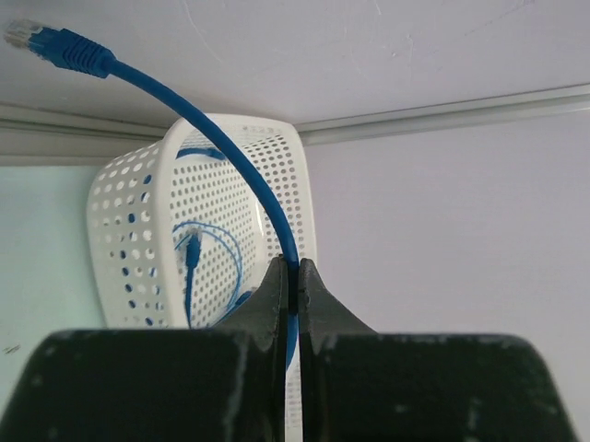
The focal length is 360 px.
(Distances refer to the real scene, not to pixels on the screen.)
The spot at (x=78, y=229) from the spot at (x=405, y=141), distance? Round it. Write numbers in words. -> Seventeen inches
i need the depth for the spot at (x=405, y=141)
Round it. Write numbers in words. -> Twenty inches
From the camera, how far is the spot at (x=78, y=229)? Round it. Write numbers in words. -> Ten inches
Which is closer to the camera if you compare the spot at (x=194, y=228) and the spot at (x=371, y=178)? -> The spot at (x=194, y=228)
What distance separates the spot at (x=371, y=178) from the spot at (x=230, y=302)? Round it. Write numbers in words. -> Eleven inches
What's the camera's distance to the spot at (x=500, y=160)? Round it. Write numbers in words. -> Nineteen inches
Estimate the true distance between the spot at (x=194, y=228) and the spot at (x=461, y=144). Round it. Write numbers in words. -> Fifteen inches
Please report the distance between the lens and the spot at (x=461, y=144). Round it. Write numbers in words. -> Nineteen inches
